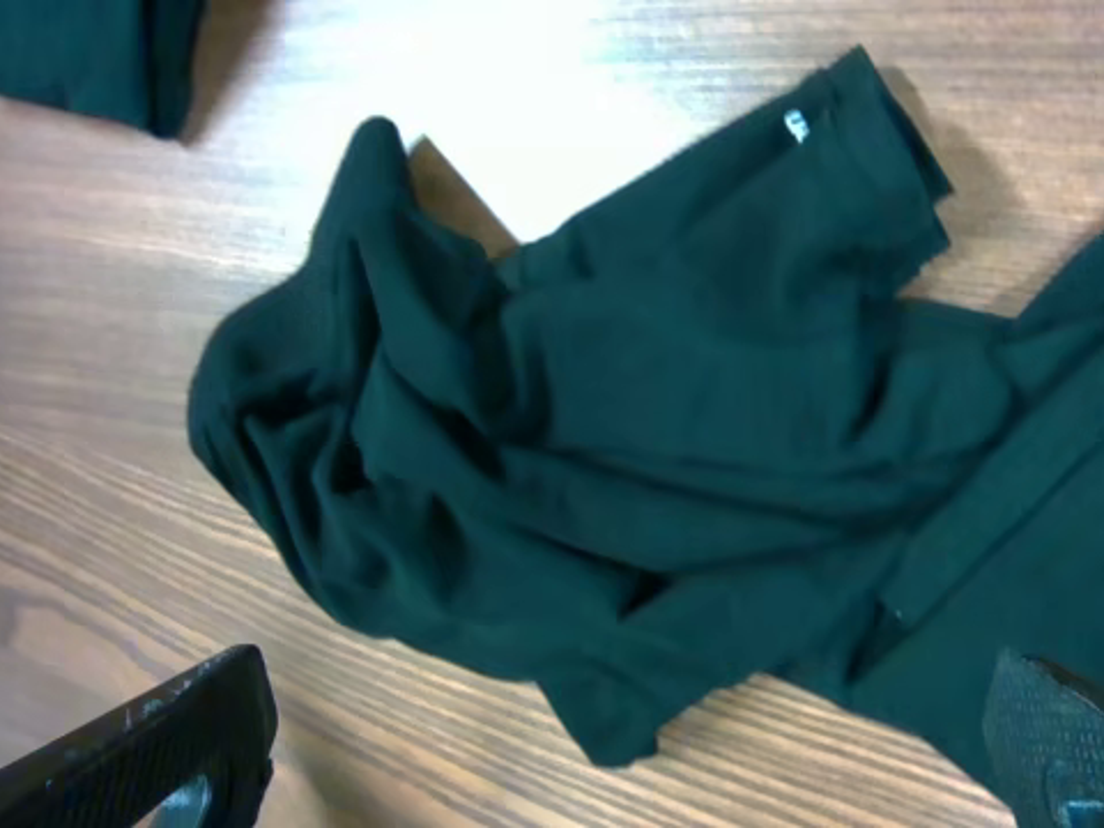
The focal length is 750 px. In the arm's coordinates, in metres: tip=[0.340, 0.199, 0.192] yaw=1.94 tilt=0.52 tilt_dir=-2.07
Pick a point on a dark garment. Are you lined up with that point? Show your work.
Dark garment: at (624, 463)
Spot straight below the gripper: (827, 491)
Gap right in the image ≈ -0.078 m
Gap up in the image ≈ 0.007 m
Image right, in the arm's axes = (cos(yaw), sin(yaw)) = (cos(1.94), sin(1.94)) = (-0.361, 0.933)
Image up, in the arm's axes = (-sin(yaw), cos(yaw)) = (-0.933, -0.361)
Move = gap right * image right + gap up * image up = -0.078 * (-0.361, 0.933) + 0.007 * (-0.933, -0.361) = (0.022, -0.075) m
Target = tip + move = (0.340, 0.199) + (0.022, -0.075) = (0.362, 0.124) m
Length of the move = sqrt(0.022^2 + (-0.075)^2) = 0.078 m
Lined up (within 0.02 m)? 0.078 >= 0.02, so no
